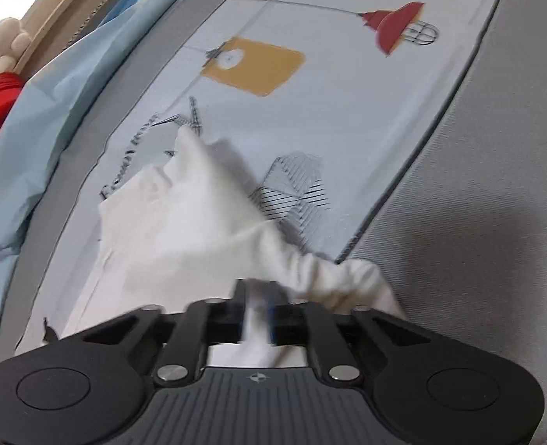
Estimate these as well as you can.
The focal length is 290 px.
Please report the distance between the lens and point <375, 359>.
68 millimeters

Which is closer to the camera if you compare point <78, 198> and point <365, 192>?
point <365, 192>

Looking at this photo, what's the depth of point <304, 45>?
234 millimeters

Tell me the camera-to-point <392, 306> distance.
149 millimeters

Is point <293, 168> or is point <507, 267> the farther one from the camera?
point <293, 168>

